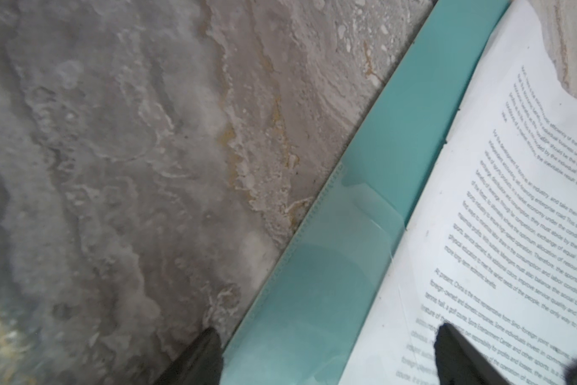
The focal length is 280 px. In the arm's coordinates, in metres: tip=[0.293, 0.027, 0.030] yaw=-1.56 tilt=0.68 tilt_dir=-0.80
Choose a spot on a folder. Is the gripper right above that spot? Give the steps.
Folder: pixel (286, 355)
Going straight down, the gripper lands at: (297, 315)
Error right in the picture ≈ -0.004 m
Error up in the picture ≈ -0.014 m
Picture right, in the arm's axes = (cos(yaw), sin(yaw)) = (cos(-1.56), sin(-1.56)) = (0.011, -1.000)
Picture up, in the arm's axes = (-sin(yaw), cos(yaw)) = (1.000, 0.011)
Move = error right × picture right + error up × picture up = -0.004 × (0.011, -1.000) + (-0.014) × (1.000, 0.011) = (-0.014, 0.004) m
New position = tip + move = (0.293, 0.027) + (-0.014, 0.004) = (0.279, 0.031) m
Distance to move = √((-0.014)² + 0.004²) = 0.015 m
Lined up (within 0.02 m)? 0.015 < 0.02, so yes
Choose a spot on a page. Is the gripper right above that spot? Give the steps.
Page: pixel (531, 254)
Going straight down, the gripper lands at: (297, 315)
Error right in the picture ≈ 0.163 m
Error up in the picture ≈ 0.001 m
Picture right, in the arm's axes = (cos(yaw), sin(yaw)) = (cos(-1.56), sin(-1.56)) = (0.011, -1.000)
Picture up, in the arm's axes = (-sin(yaw), cos(yaw)) = (1.000, 0.011)
Move = error right × picture right + error up × picture up = 0.163 × (0.011, -1.000) + 0.001 × (1.000, 0.011) = (0.003, -0.163) m
New position = tip + move = (0.293, 0.027) + (0.003, -0.163) = (0.296, -0.136) m
Distance to move = √(0.003² + (-0.163)²) = 0.163 m
Lined up (within 0.02 m)? 0.163 ≥ 0.02, so no
